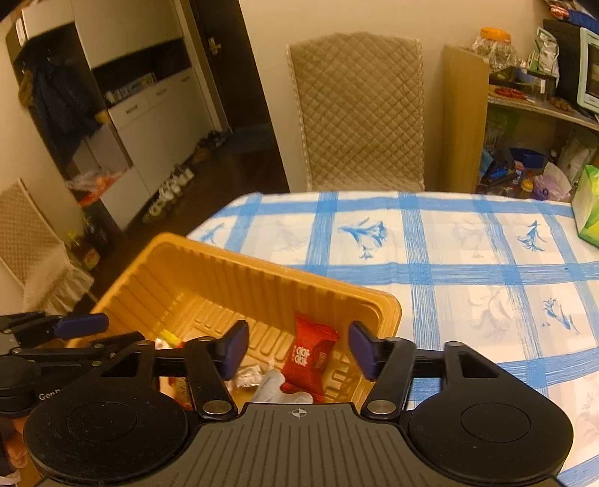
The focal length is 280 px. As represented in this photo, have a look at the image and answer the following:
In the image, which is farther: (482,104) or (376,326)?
(482,104)

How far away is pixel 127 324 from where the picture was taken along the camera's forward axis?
10.18 inches

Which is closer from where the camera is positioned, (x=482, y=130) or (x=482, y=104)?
(x=482, y=104)

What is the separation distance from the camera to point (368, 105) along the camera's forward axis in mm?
787

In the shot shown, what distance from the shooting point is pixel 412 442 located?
0.148 ft

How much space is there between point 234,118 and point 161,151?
43.00 inches

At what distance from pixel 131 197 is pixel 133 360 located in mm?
2123

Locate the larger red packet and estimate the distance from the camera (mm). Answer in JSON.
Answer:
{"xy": [308, 350], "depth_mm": 204}

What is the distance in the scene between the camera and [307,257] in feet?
1.042

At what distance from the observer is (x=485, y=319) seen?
219 mm

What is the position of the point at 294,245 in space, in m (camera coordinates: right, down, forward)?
(-0.006, -0.017, 0.334)

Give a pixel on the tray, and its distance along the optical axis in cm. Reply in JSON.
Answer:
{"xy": [261, 268], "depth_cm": 23.1}

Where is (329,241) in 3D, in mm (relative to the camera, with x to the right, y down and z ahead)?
(36, -21, 328)

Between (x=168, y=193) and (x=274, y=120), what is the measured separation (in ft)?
4.123

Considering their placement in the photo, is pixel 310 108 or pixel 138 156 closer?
pixel 310 108

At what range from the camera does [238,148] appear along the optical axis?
2475mm

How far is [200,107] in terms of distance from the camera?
7.896 feet

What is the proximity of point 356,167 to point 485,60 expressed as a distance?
594 millimetres

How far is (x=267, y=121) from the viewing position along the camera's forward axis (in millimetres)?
2694
